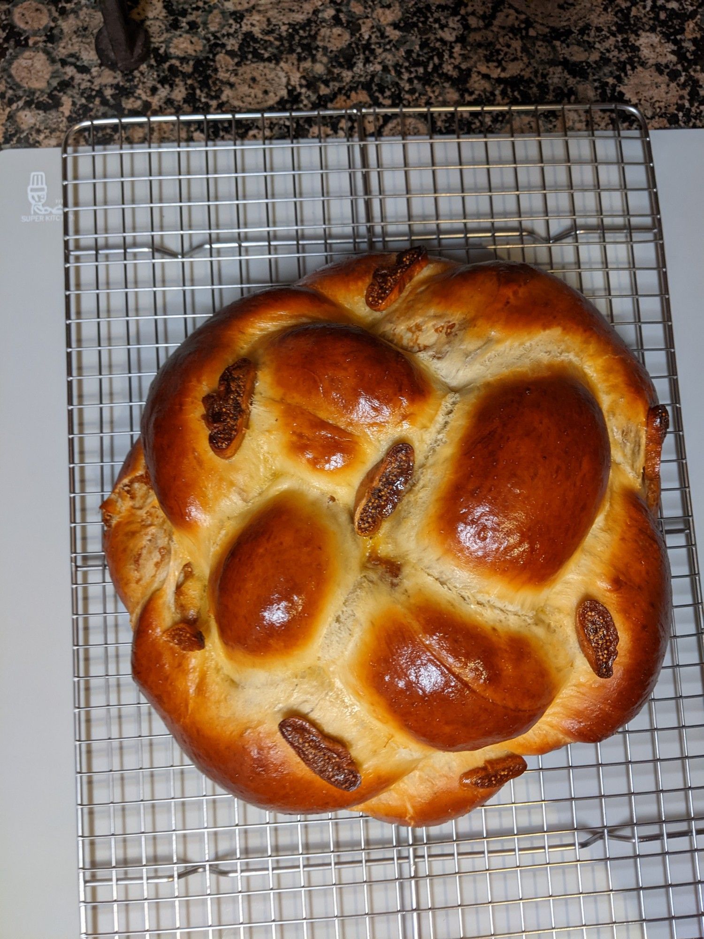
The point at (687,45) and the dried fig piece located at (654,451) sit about 26.8 cm from each other.
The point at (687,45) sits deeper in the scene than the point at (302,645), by 17.9 cm.
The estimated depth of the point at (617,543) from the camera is 42.1 cm.
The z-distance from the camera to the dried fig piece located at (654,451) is 44.2 cm.
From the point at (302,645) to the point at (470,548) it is 7.5 cm.
